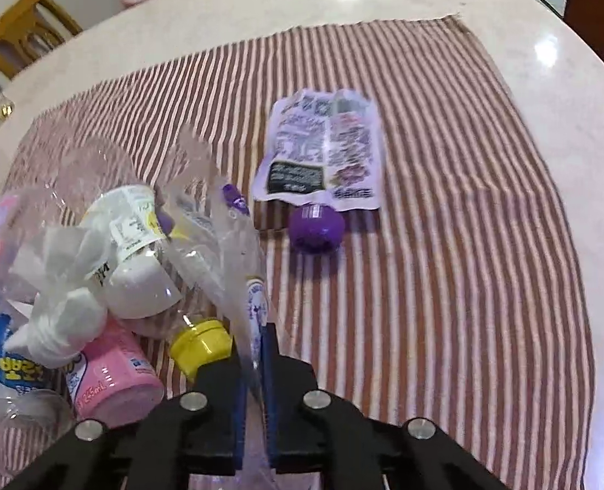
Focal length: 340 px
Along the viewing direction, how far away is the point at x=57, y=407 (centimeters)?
16.8

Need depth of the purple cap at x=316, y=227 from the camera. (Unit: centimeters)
18.3

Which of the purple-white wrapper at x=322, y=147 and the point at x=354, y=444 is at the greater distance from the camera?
purple-white wrapper at x=322, y=147

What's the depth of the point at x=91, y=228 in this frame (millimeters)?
138

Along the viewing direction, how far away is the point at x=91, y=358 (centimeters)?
14.1

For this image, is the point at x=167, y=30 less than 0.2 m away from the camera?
No.

